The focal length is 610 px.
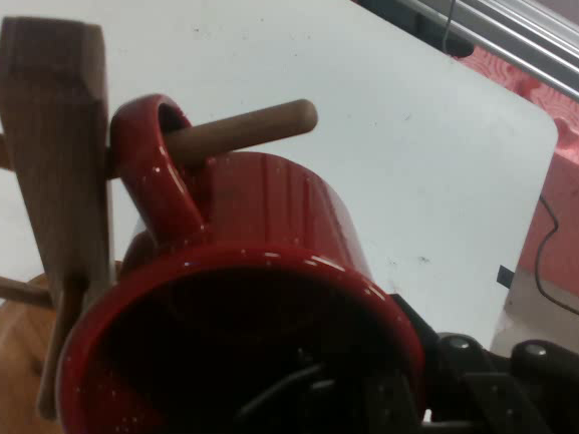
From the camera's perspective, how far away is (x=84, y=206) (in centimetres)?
17.6

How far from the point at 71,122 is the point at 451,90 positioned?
1.731 ft

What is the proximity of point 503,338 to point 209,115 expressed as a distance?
0.88 meters

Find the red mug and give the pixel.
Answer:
[262,237]

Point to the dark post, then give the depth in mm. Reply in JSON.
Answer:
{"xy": [55, 156], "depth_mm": 150}

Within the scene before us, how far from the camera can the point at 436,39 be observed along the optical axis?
0.90 meters

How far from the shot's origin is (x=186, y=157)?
159 millimetres

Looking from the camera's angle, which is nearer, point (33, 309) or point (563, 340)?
point (33, 309)

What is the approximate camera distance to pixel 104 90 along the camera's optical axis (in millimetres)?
138

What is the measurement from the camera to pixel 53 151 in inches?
5.81

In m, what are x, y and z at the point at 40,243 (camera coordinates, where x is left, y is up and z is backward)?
(0.080, -0.008, -0.195)

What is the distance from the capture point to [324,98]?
567mm

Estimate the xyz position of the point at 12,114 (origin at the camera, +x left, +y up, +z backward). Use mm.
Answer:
(61, 23, -134)

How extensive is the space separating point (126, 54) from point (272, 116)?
41.2cm

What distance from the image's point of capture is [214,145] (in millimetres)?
160

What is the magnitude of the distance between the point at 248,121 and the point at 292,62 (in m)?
0.43

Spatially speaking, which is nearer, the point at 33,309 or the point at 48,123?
the point at 48,123

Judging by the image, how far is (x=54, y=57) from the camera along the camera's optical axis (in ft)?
0.42

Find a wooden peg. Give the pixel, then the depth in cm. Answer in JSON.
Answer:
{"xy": [256, 128], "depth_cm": 16.1}

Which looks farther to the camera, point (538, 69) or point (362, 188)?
point (538, 69)
